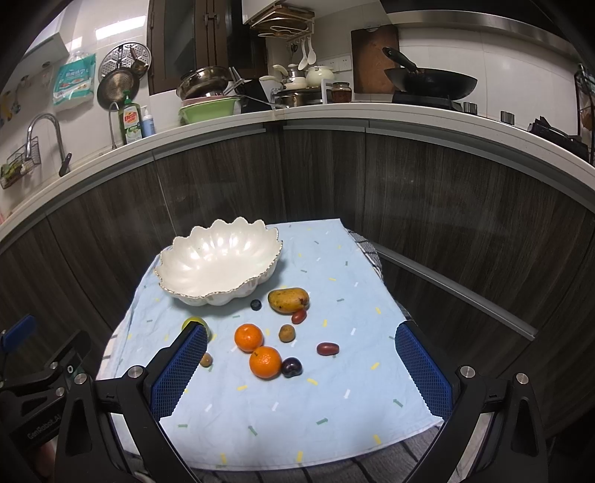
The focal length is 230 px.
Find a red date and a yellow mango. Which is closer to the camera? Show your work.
Red date: at (327, 348), depth ≈ 31.3 cm
Yellow mango: at (288, 300), depth ≈ 37.9 cm
Depths: 31.3 < 37.9
Closer: red date
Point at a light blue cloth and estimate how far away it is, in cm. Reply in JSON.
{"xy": [298, 409], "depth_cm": 24.7}
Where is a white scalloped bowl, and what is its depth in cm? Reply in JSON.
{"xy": [219, 260], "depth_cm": 53.1}
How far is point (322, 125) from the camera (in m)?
0.582
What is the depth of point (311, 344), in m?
0.335
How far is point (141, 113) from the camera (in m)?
0.710
